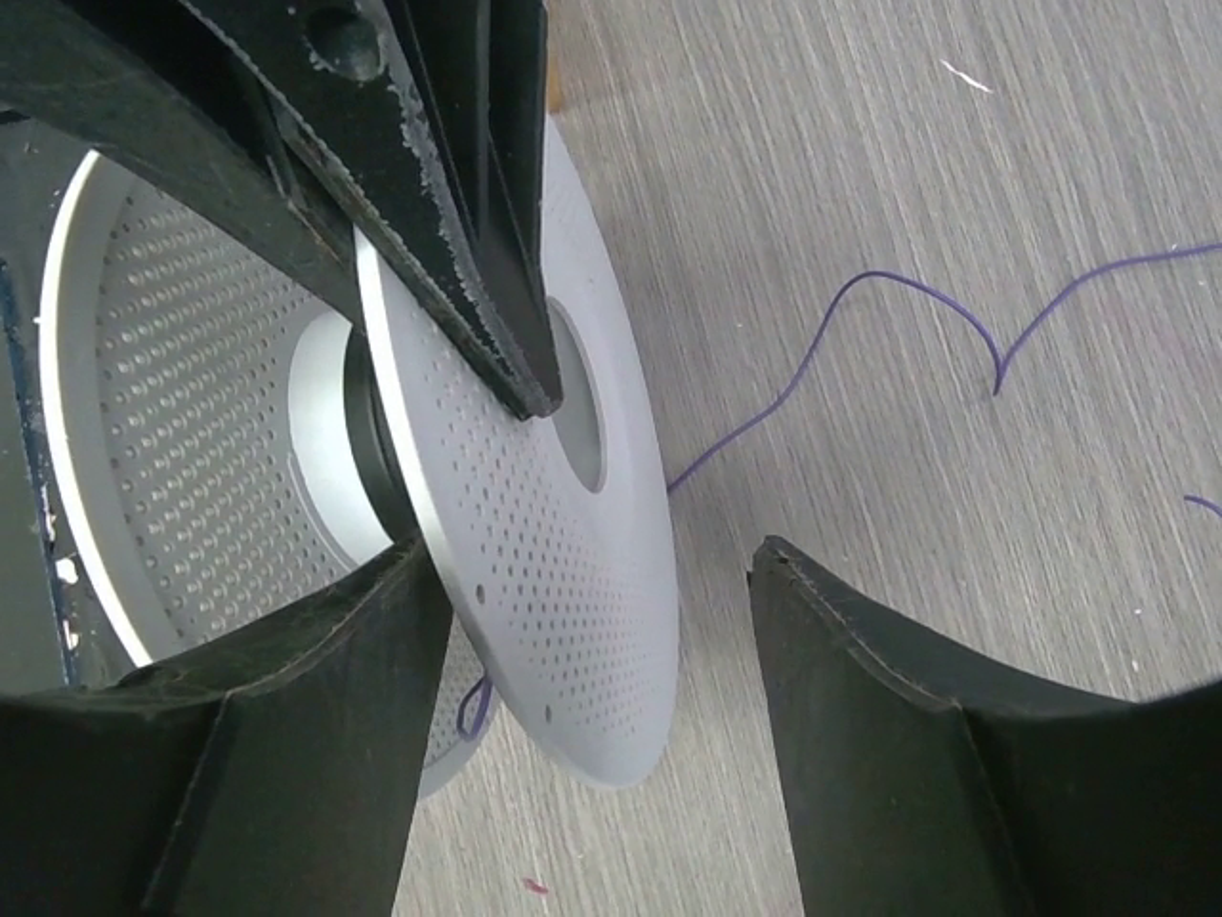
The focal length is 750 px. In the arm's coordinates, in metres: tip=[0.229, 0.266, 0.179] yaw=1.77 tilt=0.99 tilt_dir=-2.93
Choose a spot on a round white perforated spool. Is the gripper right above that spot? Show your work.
Round white perforated spool: at (188, 362)
Spot straight below the gripper: (606, 547)
Offset right in the image ≈ -0.085 m
Offset up in the image ≈ 0.038 m
Image right, in the arm's axes = (cos(yaw), sin(yaw)) = (cos(1.77), sin(1.77)) = (-0.198, 0.980)
Image up, in the arm's axes = (-sin(yaw), cos(yaw)) = (-0.980, -0.198)
Move = offset right × image right + offset up × image up = -0.085 × (-0.198, 0.980) + 0.038 × (-0.980, -0.198) = (-0.020, -0.091) m
New position = tip + move = (0.229, 0.266) + (-0.020, -0.091) = (0.209, 0.175) m
Distance to move = √((-0.020)² + (-0.091)²) = 0.093 m
Lined up (within 0.02 m)? 0.093 ≥ 0.02, so no
